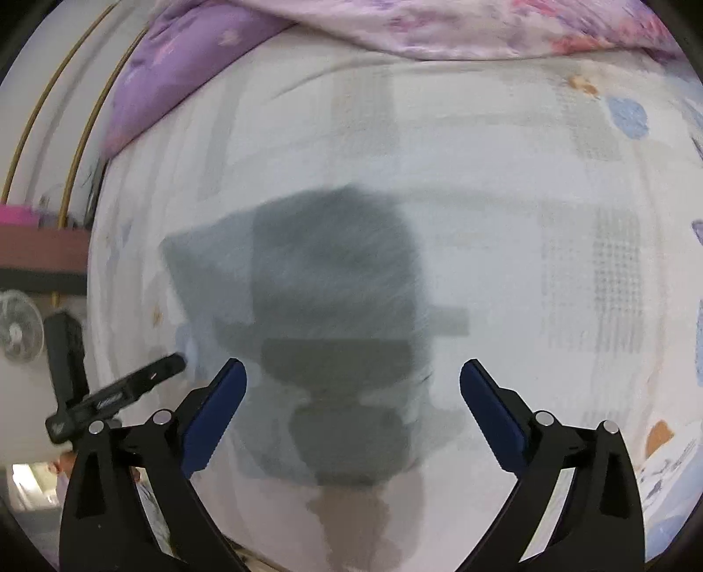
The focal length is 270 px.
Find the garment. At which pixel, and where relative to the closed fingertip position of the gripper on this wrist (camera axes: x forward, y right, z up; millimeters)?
(333, 273), offset (93, -16, 48)

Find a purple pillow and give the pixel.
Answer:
(184,61)

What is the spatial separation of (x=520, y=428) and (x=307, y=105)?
32.0 cm

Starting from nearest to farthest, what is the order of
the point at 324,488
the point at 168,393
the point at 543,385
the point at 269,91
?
1. the point at 543,385
2. the point at 324,488
3. the point at 269,91
4. the point at 168,393

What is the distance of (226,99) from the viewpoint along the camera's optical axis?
1.012 ft

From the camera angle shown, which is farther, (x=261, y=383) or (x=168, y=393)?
(x=168, y=393)

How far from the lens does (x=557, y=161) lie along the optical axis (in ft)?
0.515

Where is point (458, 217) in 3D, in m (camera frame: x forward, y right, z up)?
(0.192, 0.081, 0.053)

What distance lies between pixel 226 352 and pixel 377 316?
0.586ft

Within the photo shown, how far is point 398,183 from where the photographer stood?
0.692 ft

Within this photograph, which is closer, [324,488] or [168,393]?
[324,488]

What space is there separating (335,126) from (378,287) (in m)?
0.164

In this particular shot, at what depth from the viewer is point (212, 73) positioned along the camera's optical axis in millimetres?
314

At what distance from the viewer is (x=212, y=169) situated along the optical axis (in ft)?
0.995

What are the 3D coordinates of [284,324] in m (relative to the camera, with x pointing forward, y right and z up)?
(0.239, -0.061, -0.034)

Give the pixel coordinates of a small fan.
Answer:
(17, 328)

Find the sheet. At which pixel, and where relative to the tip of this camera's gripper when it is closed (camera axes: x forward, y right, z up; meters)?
(505, 154), offset (0.046, 0.123, 0.144)

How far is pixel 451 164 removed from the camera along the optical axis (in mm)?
194

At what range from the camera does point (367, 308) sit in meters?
0.209

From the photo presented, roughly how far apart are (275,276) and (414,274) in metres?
0.127

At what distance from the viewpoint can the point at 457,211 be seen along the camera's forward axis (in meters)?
0.192
